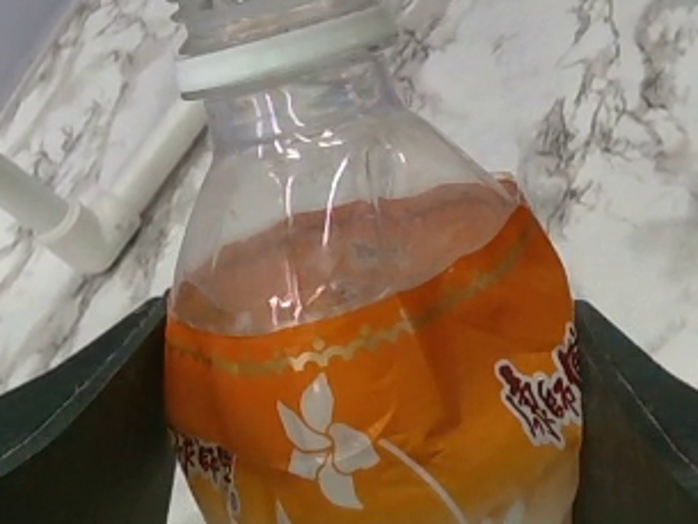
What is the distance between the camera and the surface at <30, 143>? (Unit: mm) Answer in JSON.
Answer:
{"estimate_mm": 731}
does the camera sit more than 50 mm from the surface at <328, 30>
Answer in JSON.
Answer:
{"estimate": true}
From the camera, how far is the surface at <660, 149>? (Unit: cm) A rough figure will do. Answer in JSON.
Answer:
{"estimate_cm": 43}
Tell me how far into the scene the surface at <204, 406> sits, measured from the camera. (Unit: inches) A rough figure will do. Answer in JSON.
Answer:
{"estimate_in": 4}
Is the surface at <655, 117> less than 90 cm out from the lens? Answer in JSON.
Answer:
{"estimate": true}
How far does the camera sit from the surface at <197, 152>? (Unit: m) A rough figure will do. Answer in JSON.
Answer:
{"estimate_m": 0.61}
